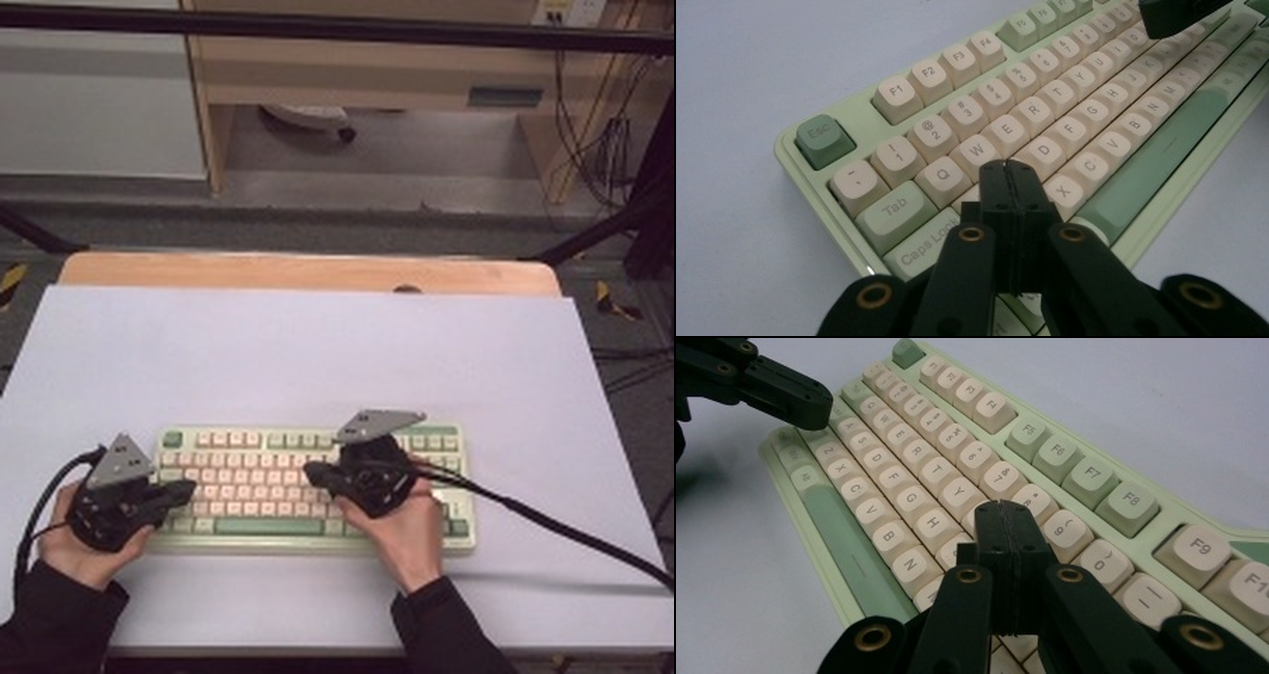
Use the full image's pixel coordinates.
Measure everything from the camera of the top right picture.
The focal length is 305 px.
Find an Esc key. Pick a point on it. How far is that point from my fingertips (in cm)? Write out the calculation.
Where the fingertips would meet: at (998, 189), depth ≈ 11.4 cm
Esc key: at (822, 140), depth ≈ 12.3 cm
Ahead = object depth - fingertip depth = 12.3 - 11.4 = 0.9 cm
Right of the fingertips ≈ -7.0 cm
Down from the fingertips ≈ -1.9 cm
Total distance = √(ahead² + right² + down²) = √(0.9² + (-7.0)² + (-1.9)²) = 7.3 cm
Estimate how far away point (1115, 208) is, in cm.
12.6
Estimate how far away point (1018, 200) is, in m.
0.078
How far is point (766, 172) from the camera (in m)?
0.156
